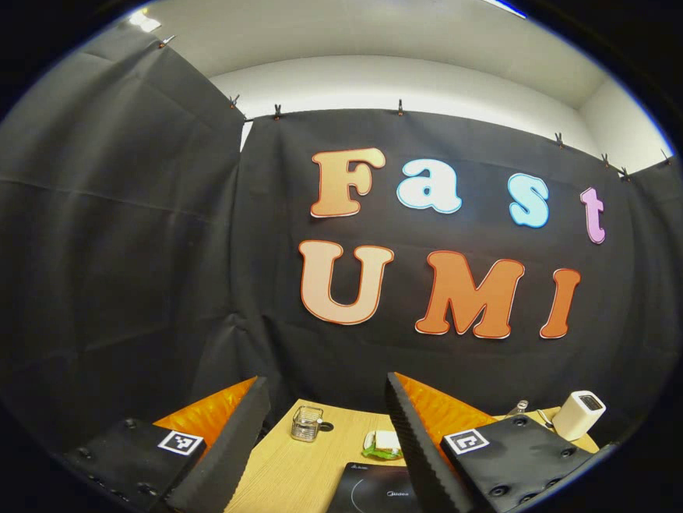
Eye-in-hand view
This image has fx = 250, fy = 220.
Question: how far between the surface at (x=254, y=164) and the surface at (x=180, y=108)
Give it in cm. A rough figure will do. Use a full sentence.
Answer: The distance separating the surface at (x=254, y=164) and the surface at (x=180, y=108) is roughly 44cm.

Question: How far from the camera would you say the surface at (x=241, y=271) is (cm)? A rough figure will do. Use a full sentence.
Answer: The distance between the lens and the surface at (x=241, y=271) is 92cm.

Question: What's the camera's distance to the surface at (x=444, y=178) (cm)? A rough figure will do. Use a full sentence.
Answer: The distance between the lens and the surface at (x=444, y=178) is 79cm.

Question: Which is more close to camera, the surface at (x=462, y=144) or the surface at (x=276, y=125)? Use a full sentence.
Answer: Depth-wise, of the surface at (x=462, y=144) and the surface at (x=276, y=125), the nearer is the surface at (x=462, y=144).

